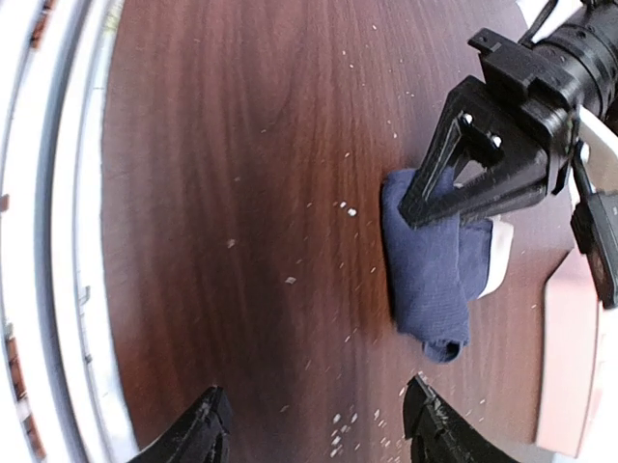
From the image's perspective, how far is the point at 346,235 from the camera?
0.173 m

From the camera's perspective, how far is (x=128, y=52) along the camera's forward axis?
0.115 m

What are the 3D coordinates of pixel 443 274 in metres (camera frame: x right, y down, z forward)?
(0.067, 0.023, 0.159)

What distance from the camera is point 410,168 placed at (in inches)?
8.18

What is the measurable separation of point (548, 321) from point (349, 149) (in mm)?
387

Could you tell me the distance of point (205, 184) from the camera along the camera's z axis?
0.438 feet

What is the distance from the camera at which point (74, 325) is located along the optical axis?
0.099 meters

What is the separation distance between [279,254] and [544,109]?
0.137 metres

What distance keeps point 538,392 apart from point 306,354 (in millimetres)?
413

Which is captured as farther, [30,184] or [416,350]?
[416,350]

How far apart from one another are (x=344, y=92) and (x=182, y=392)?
178mm

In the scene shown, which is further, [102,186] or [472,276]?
[472,276]

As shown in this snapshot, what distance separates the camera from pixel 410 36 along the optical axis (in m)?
0.229

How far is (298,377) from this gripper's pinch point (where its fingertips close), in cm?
6.2

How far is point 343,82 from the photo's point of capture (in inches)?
7.16

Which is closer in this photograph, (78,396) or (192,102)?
(78,396)

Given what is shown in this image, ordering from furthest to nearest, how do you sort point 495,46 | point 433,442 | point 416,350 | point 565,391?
point 565,391, point 416,350, point 495,46, point 433,442

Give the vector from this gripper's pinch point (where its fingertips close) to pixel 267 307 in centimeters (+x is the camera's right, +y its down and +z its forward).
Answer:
(-2.2, -1.9, 5.3)

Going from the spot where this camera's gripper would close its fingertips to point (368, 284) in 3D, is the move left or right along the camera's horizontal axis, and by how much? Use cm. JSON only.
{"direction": "right", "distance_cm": 2.9}

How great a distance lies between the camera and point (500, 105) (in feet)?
0.454

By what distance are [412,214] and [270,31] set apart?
0.127 m

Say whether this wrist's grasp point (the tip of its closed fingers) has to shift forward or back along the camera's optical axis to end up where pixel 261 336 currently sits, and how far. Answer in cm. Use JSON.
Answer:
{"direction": "forward", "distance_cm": 5.0}

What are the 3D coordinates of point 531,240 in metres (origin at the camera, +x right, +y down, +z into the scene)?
(0.259, 0.013, 0.331)

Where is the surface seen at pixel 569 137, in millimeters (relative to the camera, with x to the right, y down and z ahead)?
(122, -44, 119)

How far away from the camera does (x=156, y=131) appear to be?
4.83 inches

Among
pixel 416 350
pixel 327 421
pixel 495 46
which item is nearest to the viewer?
pixel 495 46

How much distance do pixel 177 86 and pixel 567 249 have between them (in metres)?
0.593
